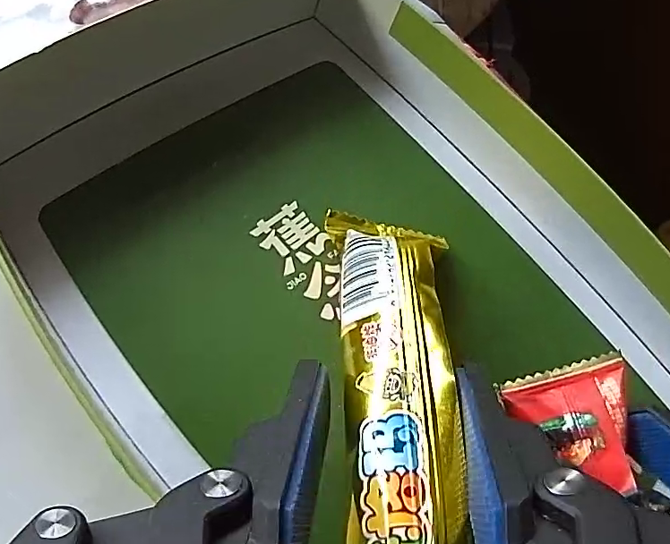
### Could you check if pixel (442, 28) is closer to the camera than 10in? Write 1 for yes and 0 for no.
1

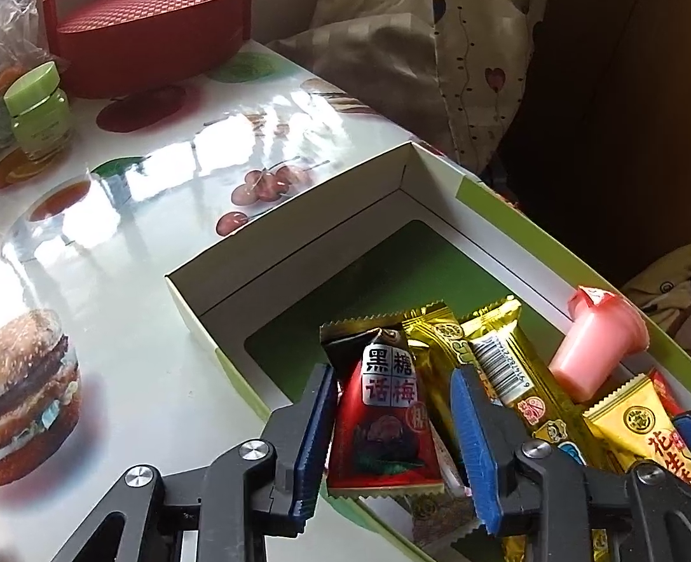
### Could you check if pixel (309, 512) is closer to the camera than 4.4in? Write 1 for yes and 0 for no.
1

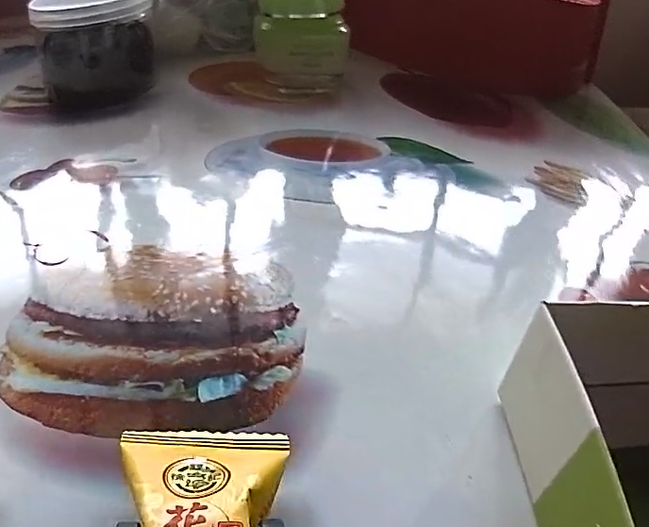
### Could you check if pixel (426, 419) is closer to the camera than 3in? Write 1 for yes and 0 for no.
0

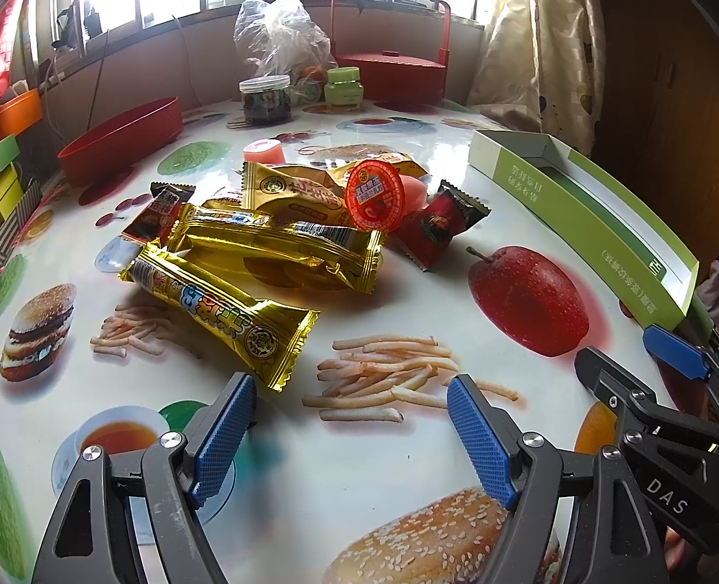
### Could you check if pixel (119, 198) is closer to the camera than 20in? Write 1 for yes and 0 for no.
1

